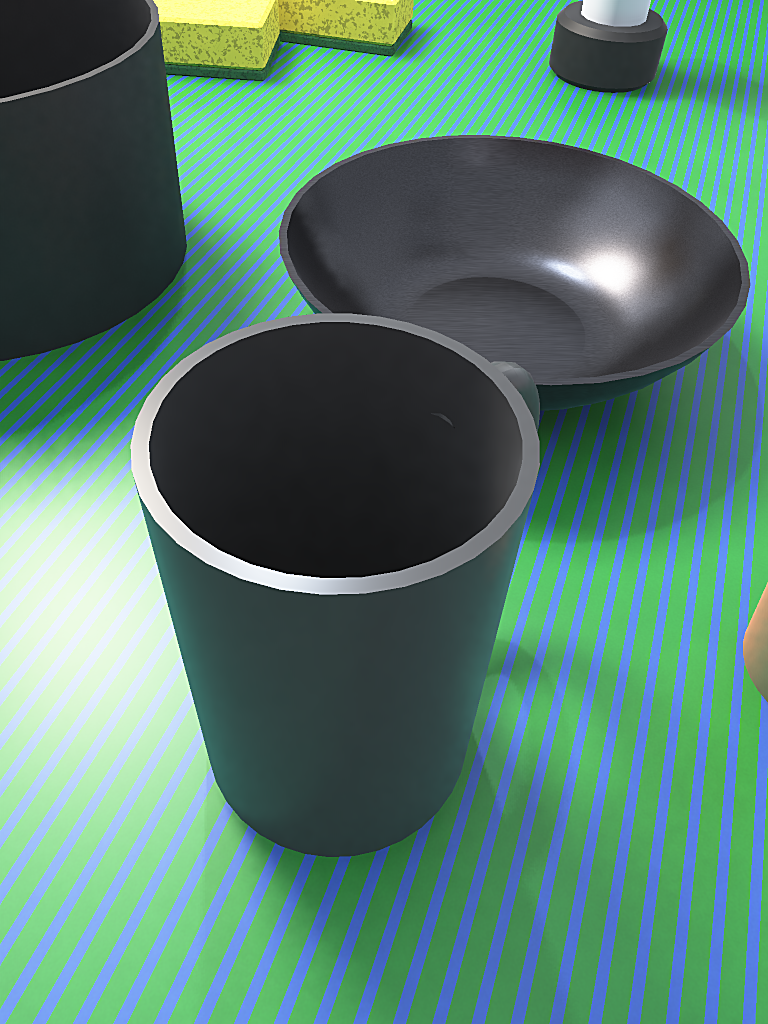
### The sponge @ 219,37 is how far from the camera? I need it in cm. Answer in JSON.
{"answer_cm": 49.8}

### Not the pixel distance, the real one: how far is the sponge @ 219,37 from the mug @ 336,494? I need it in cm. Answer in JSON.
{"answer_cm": 42.0}

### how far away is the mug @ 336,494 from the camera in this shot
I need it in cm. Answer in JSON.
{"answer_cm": 20.2}

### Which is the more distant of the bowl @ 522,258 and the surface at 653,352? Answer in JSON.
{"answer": "bowl @ 522,258"}

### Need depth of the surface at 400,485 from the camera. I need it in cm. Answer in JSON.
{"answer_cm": 19.6}

